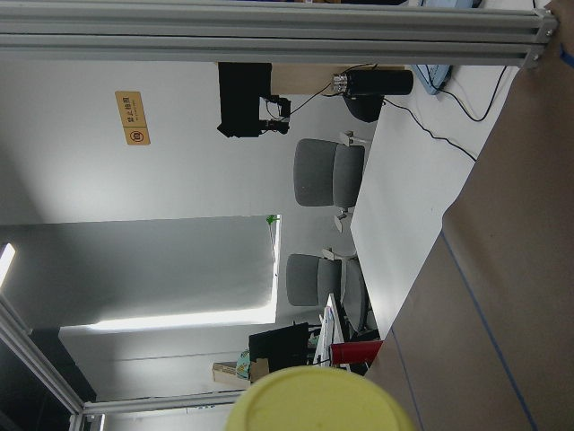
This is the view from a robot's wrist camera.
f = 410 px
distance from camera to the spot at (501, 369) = 65.6 cm
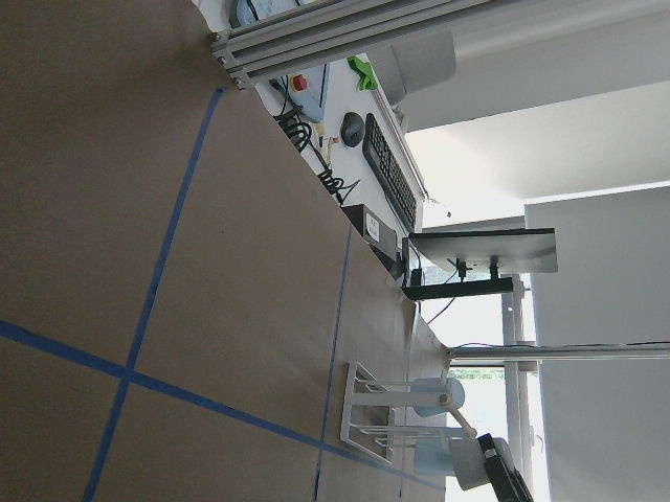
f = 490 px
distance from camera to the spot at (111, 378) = 40.9 cm
